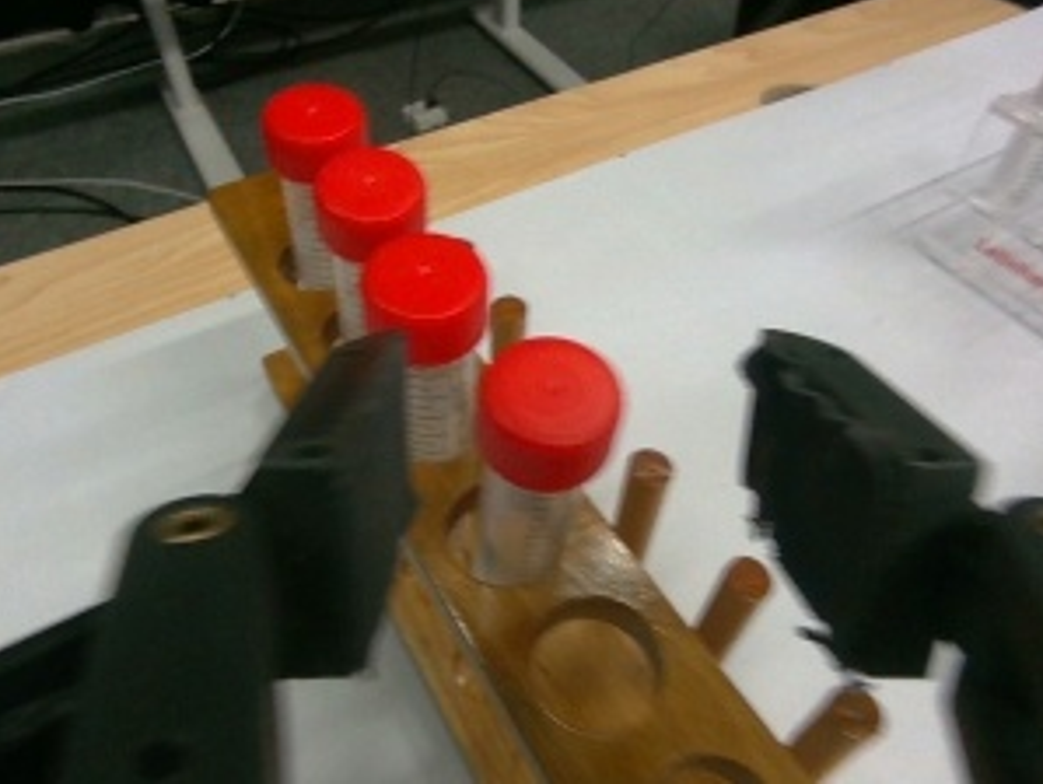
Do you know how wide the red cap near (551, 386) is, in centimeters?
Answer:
1.9 cm
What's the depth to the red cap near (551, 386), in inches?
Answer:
4.2 in
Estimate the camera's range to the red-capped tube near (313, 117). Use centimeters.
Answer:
15.5 cm
